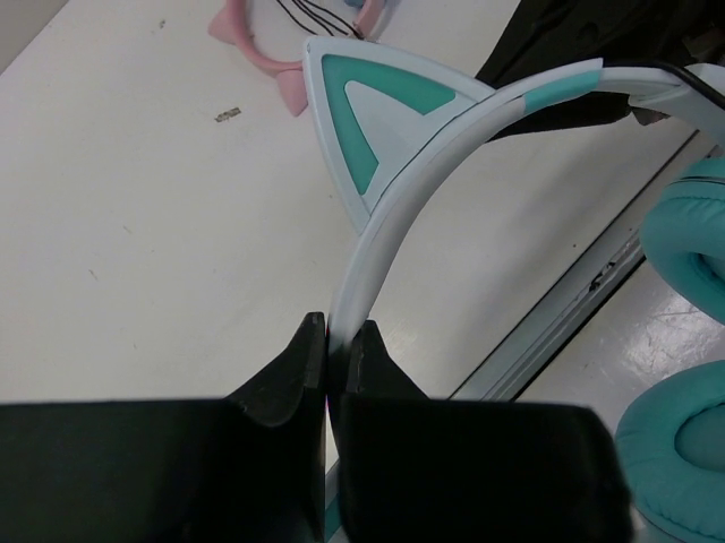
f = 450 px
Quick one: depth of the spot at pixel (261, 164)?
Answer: 48.6 cm
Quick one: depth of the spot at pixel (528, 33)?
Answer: 16.6 cm
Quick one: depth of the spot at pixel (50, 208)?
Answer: 53.2 cm
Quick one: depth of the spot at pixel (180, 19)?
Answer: 54.5 cm
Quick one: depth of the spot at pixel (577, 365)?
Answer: 38.5 cm
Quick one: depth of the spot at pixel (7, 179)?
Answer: 55.4 cm
